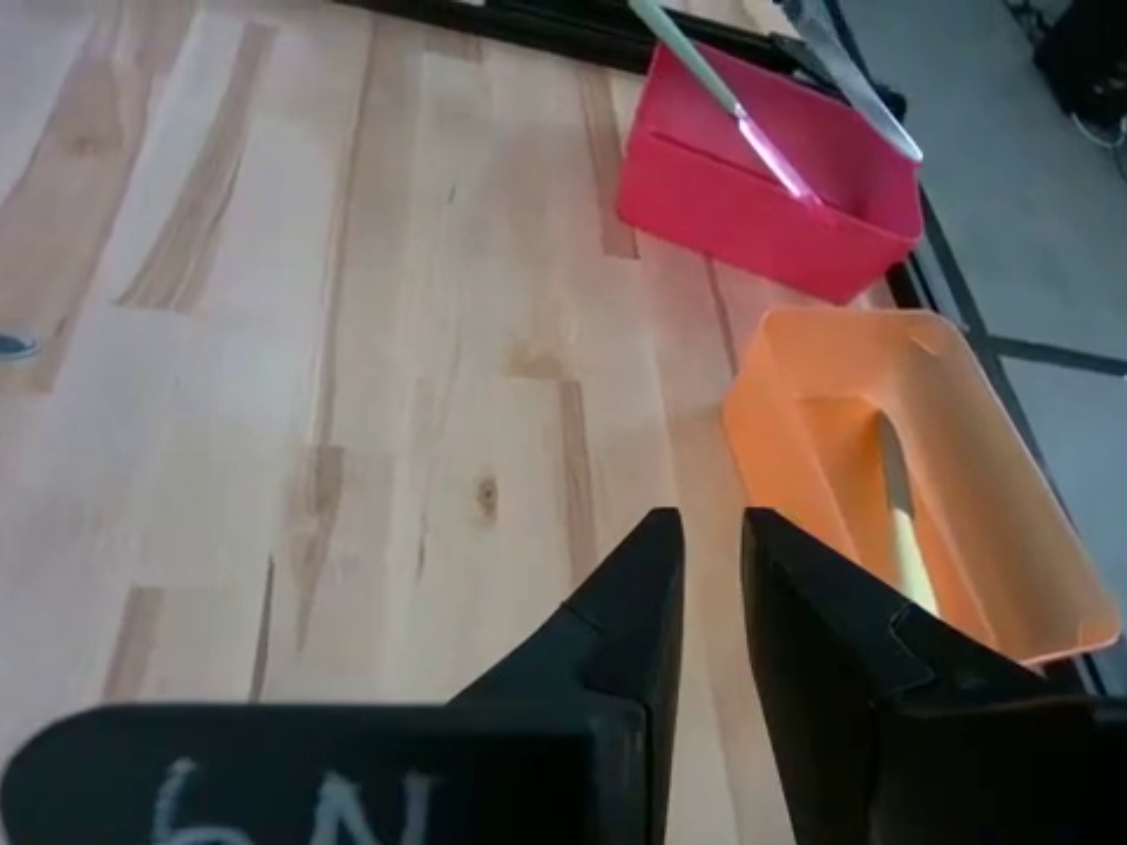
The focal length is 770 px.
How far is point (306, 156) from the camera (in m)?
0.42
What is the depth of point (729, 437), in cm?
40.4
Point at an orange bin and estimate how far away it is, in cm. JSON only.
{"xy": [839, 364], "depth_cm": 42.7}
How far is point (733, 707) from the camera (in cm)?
32.3
